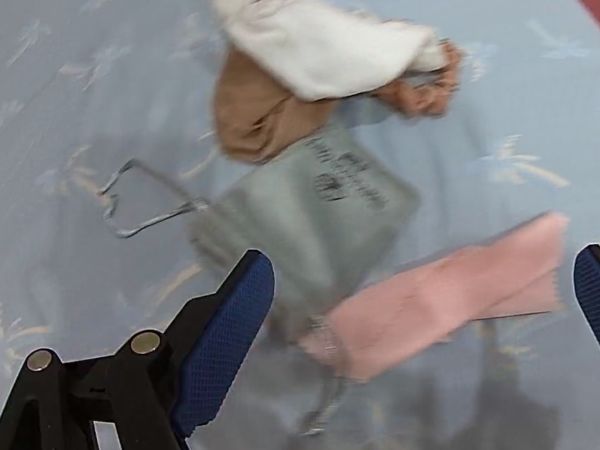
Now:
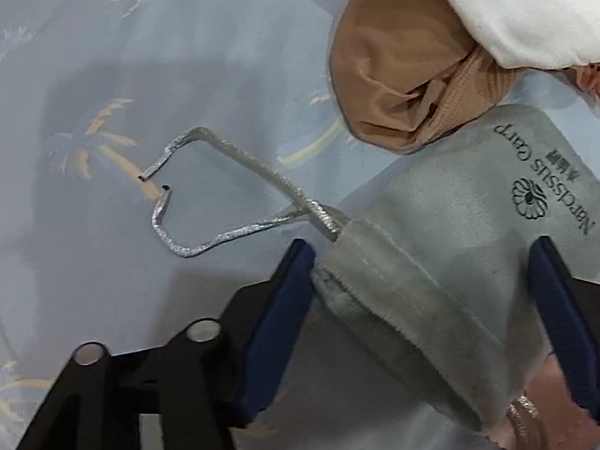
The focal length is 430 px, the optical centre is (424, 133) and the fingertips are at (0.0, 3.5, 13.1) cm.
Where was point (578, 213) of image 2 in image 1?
[371, 194]
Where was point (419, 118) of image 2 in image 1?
[262, 140]
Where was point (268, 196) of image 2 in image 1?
[174, 197]
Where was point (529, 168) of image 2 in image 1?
[329, 166]
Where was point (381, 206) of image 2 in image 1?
[228, 196]
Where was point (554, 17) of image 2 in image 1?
[336, 60]
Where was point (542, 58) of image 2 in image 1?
[332, 90]
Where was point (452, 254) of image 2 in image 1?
[274, 227]
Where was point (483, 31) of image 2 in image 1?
[286, 80]
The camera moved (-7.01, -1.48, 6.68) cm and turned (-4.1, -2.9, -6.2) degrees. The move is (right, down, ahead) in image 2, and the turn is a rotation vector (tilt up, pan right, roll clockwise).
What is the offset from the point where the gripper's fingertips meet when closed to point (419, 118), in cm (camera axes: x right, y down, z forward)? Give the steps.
Match in image 1: (262, 140)
Lens distortion: too large to triangulate
Estimated depth ≈ 14.4 cm
Right of the camera = (x − centre x) × depth / focal length = (419 − 424) × 14.4 / 430 = -0.2 cm
Down from the camera = (y − centre y) × depth / focal length = (118 − 133) × 14.4 / 430 = -0.5 cm
Offset = (right, down, depth) − fingertips = (-0.2, -0.5, 14.4) − (0.0, 3.5, 13.1) = (-0.2, -4.0, 1.3) cm
Between the fingers? no
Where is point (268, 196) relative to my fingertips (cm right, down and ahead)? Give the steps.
Match in image 1: (174, 197)
Lens distortion: too large to triangulate
Estimated depth ≈ 12.8 cm
Right of the camera ≈ -4.9 cm
Down from the camera ≈ 2.0 cm
Offset = (right, down, depth) − fingertips = (-4.9, 2.0, 12.8) − (0.0, 3.5, 13.1) = (-4.9, -1.5, -0.3) cm
Between the fingers? maybe
